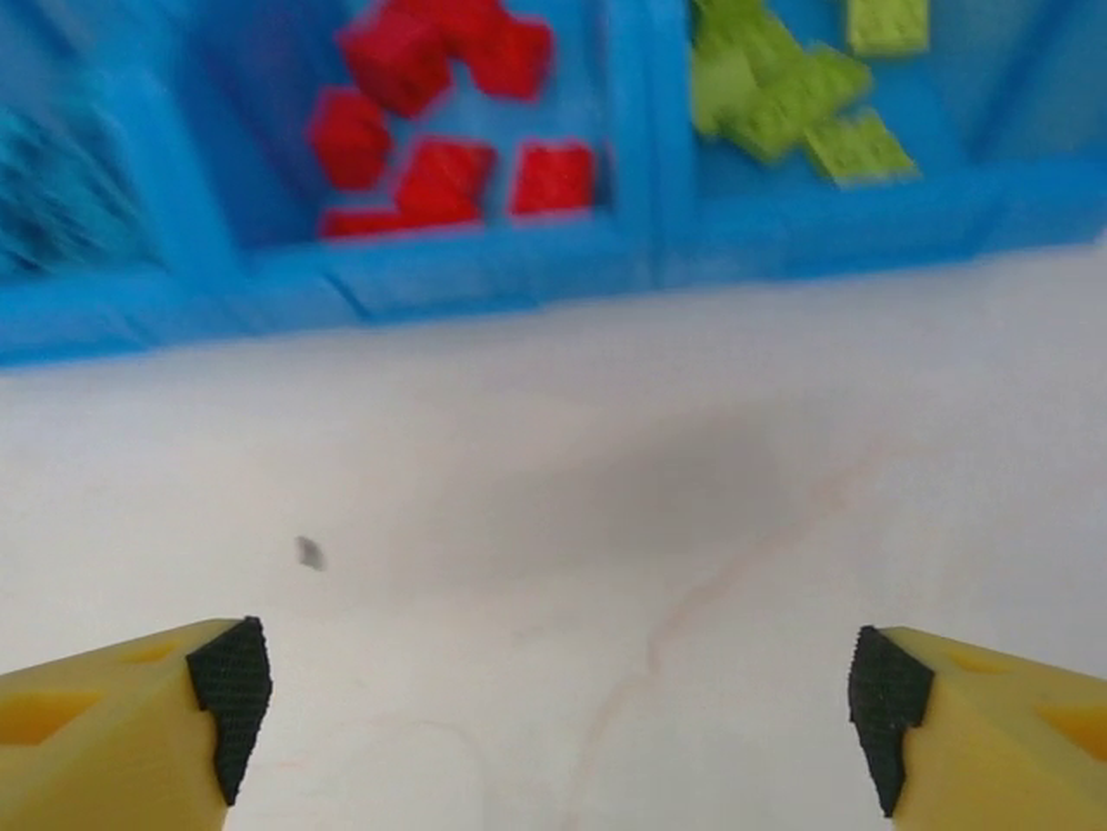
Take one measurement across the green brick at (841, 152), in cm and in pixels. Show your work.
True size ≈ 3.4 cm
Endpoints: (811, 158), (897, 142)
Size in the image = √((897 - 811)² + (158 - 142)²) = 87 px
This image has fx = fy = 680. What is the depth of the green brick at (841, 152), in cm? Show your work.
Distance = focal length × true size / size in the image = 680 × 3.4 / 87 = 26.6 cm
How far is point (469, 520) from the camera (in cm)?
24.0
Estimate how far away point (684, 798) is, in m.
0.19
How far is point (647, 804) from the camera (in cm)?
19.5
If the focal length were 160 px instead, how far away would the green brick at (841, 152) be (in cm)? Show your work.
Distance = focal length × true size / size in the image = 160 × 3.4 / 87 = 6.3 cm
